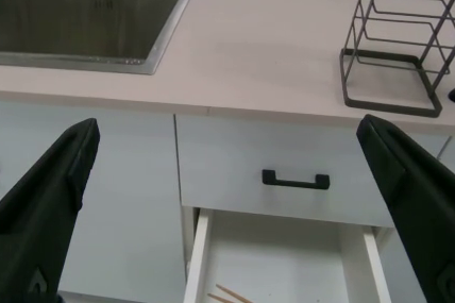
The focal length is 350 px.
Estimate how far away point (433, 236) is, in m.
0.089
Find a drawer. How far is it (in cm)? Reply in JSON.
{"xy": [300, 264], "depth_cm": 71.6}
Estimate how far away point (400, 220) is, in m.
0.107
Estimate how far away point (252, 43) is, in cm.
58.6
